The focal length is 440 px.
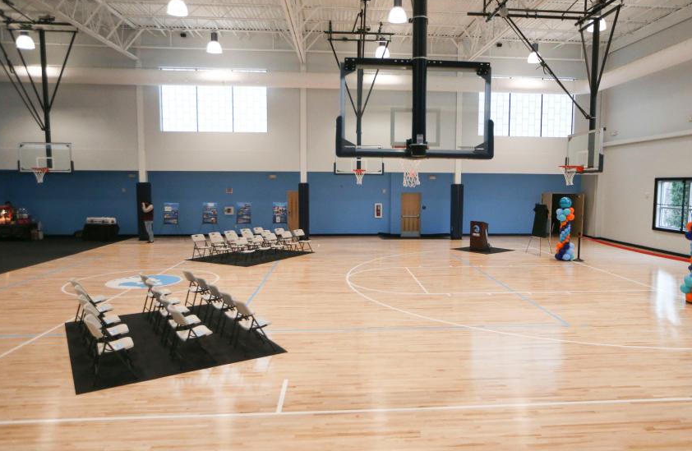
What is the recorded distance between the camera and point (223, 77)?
17.1 meters

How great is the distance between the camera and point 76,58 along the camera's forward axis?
18.2 metres

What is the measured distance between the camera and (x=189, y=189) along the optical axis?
777 inches

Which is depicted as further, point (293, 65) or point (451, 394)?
point (293, 65)

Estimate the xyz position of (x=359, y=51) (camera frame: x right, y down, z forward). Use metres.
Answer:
(0.50, -6.26, 15.64)

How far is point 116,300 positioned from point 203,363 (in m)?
4.35

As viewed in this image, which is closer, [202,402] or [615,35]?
[202,402]

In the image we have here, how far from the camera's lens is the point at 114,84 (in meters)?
17.9

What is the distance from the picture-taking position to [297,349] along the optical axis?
21.8 feet

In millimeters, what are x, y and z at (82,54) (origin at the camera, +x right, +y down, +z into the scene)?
(-10700, -6966, 18204)

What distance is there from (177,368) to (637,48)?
19.4 meters

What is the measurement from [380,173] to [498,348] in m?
13.0

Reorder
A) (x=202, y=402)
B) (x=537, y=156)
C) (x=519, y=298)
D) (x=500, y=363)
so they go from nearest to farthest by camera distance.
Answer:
(x=202, y=402) < (x=500, y=363) < (x=519, y=298) < (x=537, y=156)

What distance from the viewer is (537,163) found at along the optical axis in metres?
19.1

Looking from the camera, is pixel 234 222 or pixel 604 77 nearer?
pixel 604 77

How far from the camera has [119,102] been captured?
1856cm

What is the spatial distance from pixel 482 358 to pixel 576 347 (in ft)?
5.38

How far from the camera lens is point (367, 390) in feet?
17.4

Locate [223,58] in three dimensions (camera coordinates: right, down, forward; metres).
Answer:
(-5.14, -7.02, 18.55)

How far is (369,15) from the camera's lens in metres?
15.8

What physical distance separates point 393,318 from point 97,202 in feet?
54.5

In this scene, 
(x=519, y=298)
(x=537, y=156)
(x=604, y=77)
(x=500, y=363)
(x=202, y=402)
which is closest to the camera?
(x=202, y=402)

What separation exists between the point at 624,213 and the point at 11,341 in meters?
19.6
